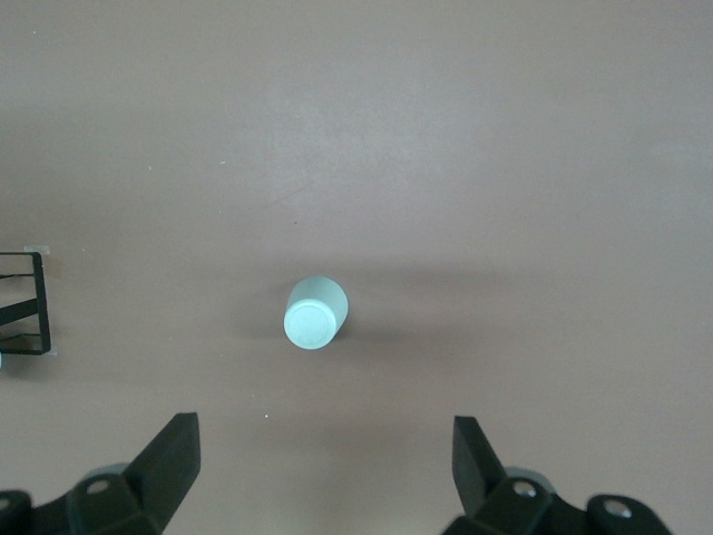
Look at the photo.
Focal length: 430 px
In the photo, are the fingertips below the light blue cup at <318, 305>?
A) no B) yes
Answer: B
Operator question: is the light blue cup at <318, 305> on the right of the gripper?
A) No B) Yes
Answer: A
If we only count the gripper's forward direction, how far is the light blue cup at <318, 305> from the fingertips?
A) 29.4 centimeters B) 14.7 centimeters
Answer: A
